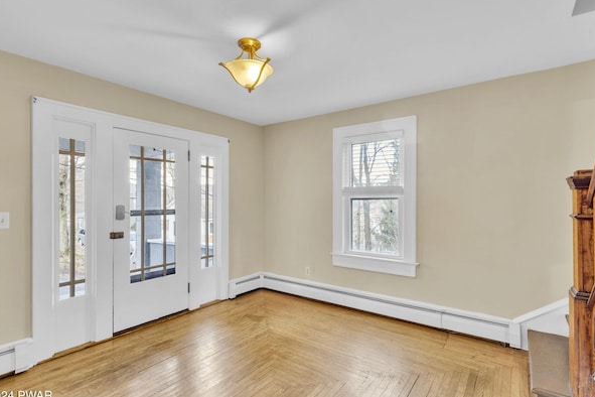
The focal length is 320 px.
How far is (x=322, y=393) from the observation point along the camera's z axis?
2.18 m

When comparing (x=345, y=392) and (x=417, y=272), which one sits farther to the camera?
(x=417, y=272)

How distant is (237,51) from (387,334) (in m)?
2.88

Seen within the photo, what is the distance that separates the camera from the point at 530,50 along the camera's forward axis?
2.38 m

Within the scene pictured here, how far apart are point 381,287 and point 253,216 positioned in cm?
201

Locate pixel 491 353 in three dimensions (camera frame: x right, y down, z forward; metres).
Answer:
(1.68, 1.34, 2.73)

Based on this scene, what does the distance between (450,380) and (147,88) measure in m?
3.69

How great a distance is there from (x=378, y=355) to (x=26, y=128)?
3.39 metres

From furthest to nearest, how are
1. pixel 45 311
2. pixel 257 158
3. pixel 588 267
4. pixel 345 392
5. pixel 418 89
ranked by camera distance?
1. pixel 257 158
2. pixel 418 89
3. pixel 45 311
4. pixel 345 392
5. pixel 588 267

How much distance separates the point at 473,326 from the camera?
3027 millimetres

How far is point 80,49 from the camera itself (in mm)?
2376

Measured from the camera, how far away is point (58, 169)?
269 centimetres

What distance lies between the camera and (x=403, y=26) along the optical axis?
207 centimetres

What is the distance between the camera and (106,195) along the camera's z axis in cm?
298

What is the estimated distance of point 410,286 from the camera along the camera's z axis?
135 inches

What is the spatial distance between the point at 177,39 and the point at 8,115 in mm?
1440

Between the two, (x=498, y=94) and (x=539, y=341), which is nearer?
(x=539, y=341)

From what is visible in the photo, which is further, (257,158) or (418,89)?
(257,158)

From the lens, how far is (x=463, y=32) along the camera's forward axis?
2139 millimetres

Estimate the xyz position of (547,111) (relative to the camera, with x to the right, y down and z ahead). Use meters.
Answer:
(2.13, -0.74, 2.70)

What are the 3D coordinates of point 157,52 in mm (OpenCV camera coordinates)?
(-1069, -1111, 2432)

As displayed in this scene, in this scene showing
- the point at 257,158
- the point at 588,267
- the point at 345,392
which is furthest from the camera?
the point at 257,158

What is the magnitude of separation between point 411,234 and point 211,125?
2.70 m
